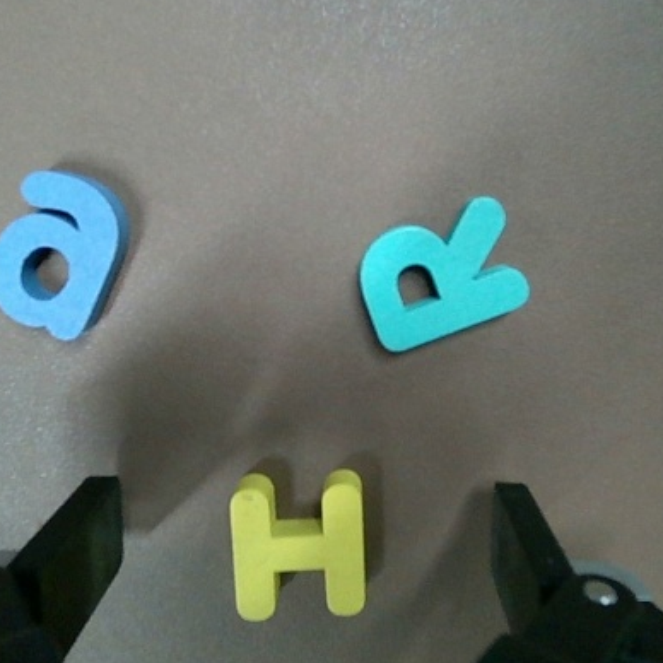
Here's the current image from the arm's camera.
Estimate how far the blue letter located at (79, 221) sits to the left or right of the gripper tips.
1.8 inches to the left.

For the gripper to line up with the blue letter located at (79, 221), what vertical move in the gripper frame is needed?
2.9 inches up.

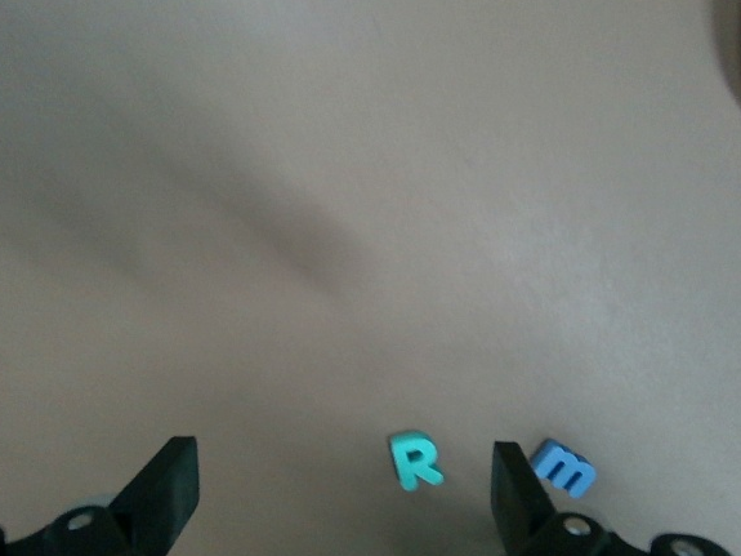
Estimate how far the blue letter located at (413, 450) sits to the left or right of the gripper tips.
1.2 inches to the right.

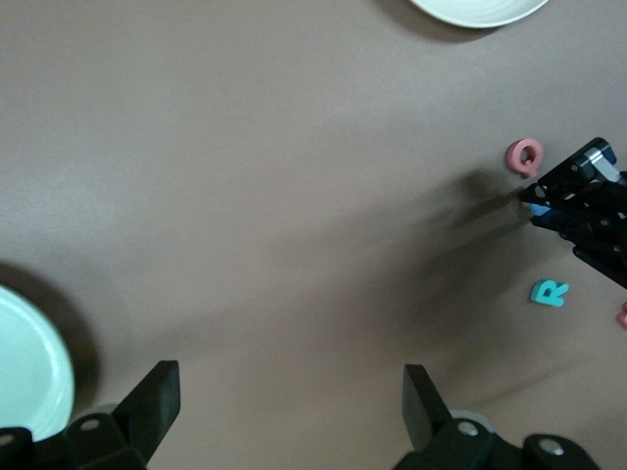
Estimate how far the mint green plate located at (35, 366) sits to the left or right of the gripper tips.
9.3 inches to the left.

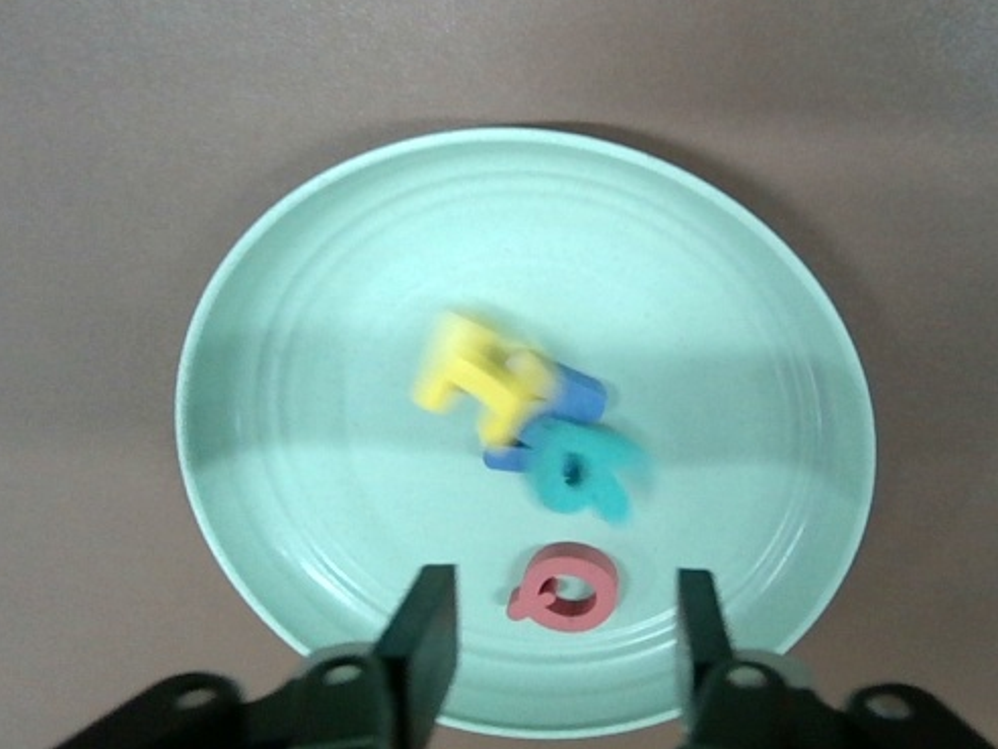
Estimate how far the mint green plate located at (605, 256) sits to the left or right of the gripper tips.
0.3 inches to the right.

